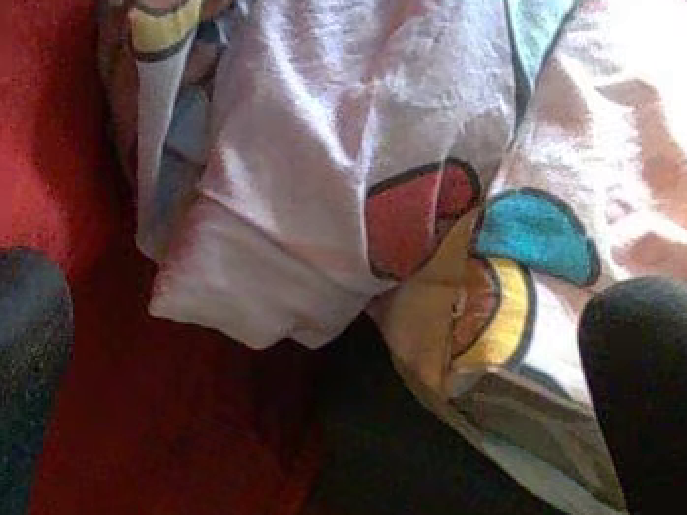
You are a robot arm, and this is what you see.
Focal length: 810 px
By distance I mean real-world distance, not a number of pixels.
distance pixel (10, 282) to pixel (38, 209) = 18.3 cm
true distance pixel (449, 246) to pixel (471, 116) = 5.8 cm
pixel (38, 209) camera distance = 25.4 cm
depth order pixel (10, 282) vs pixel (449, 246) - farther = Pixel (449, 246)
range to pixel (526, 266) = 29.9 cm
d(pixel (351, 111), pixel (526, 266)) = 8.7 cm
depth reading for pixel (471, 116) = 31.1 cm
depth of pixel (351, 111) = 29.8 cm
